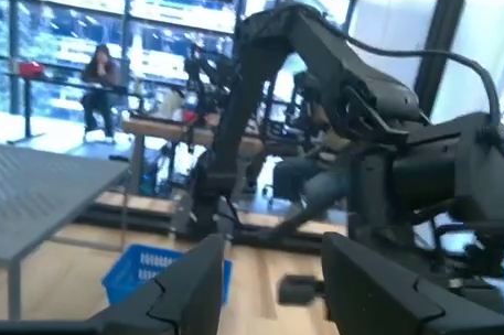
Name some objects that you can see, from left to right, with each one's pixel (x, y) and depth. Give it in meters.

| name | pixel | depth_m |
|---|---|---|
| red object | [29, 69] | 3.899 |
| black desk | [120, 90] | 3.829 |
| blue plastic basket | [139, 263] | 0.528 |
| wooden workbench | [203, 133] | 1.929 |

